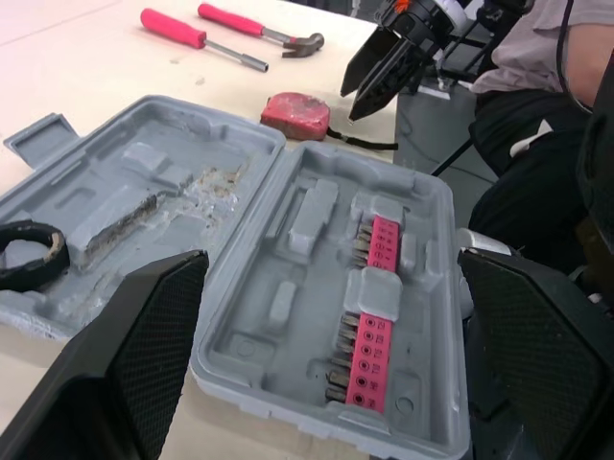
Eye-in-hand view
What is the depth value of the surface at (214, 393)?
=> 15.4 centimetres
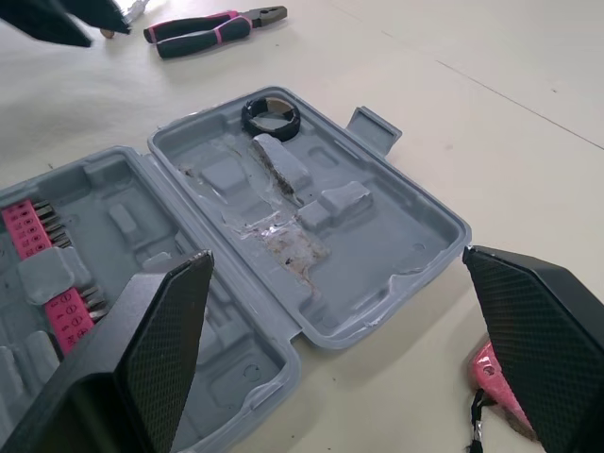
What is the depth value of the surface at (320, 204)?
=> 23.7 centimetres
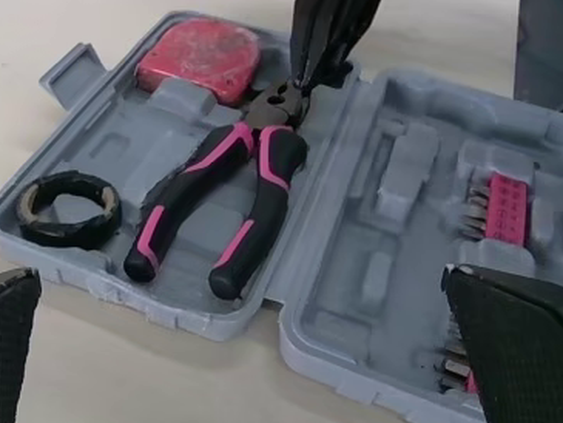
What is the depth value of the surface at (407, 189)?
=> 28.5 centimetres
